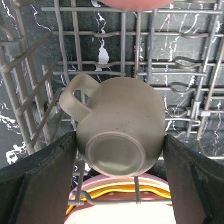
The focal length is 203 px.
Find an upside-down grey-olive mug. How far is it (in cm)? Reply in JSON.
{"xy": [119, 123], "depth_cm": 12.2}
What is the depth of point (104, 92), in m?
0.136
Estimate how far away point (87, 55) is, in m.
0.204
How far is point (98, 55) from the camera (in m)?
0.203
